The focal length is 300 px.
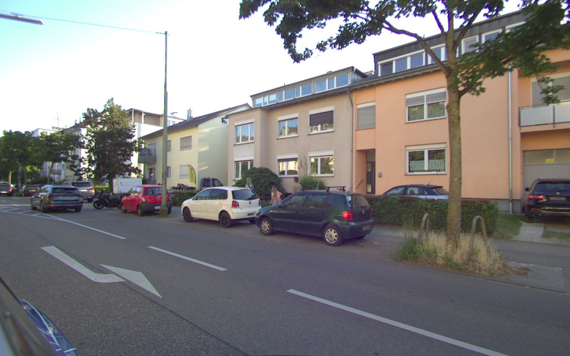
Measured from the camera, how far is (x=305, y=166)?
22.2 m

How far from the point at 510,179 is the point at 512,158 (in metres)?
0.94

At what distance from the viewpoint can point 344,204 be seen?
24.7ft

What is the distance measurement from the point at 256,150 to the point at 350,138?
26.3 ft

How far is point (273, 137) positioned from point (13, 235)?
18.3 metres

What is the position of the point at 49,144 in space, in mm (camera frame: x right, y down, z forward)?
(-24507, -3379, 31374)

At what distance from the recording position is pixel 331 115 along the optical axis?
21087mm

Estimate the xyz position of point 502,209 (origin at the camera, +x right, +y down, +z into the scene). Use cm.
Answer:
(648, 92, 865)

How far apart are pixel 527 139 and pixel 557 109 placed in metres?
1.89

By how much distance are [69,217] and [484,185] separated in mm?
20000

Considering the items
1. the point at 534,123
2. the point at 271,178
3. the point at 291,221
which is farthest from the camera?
the point at 271,178

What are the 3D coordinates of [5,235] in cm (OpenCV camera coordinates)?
(-769, 161, 828)

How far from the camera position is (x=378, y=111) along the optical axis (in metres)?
18.5

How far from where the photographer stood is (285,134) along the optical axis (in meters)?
27.0

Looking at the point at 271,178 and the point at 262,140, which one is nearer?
the point at 271,178

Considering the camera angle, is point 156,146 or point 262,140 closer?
point 262,140

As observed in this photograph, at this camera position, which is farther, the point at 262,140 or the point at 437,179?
the point at 262,140

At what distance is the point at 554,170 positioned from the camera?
14.2 meters

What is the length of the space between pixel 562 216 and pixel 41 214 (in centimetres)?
2249

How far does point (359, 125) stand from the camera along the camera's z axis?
1966 cm

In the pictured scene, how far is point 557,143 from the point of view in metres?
13.9

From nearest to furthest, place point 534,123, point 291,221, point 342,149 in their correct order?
point 291,221 < point 534,123 < point 342,149

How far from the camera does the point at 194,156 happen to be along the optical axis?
32432 mm
